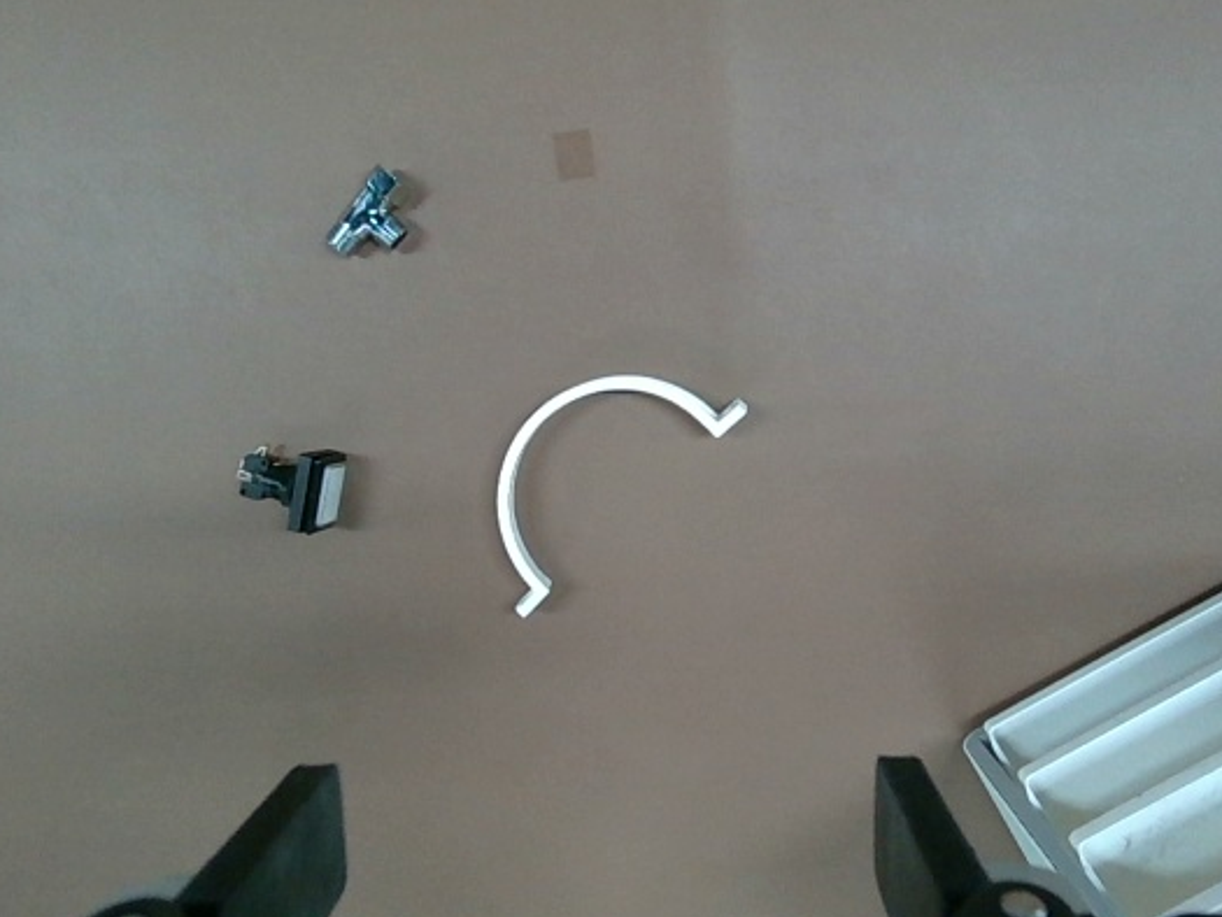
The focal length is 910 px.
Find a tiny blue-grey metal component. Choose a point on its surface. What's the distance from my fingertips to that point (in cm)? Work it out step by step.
Where the fingertips would meet: pixel (614, 779), depth ≈ 16.4 cm
Tiny blue-grey metal component: pixel (371, 219), depth ≈ 55.4 cm
Forward = object depth - fingertip depth = 55.4 - 16.4 = 39.0 cm
Right of the fingertips ≈ -17.4 cm
Down from the fingertips ≈ -19.7 cm
Straight-line distance = √(forward² + right² + down²) = √(39.0² + (-17.4)² + (-19.7)²) = 47.0 cm
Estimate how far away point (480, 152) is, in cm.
56.4
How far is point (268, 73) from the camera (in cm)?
55.4
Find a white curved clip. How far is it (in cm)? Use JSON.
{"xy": [624, 382], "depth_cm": 57.8}
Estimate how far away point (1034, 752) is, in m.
0.592
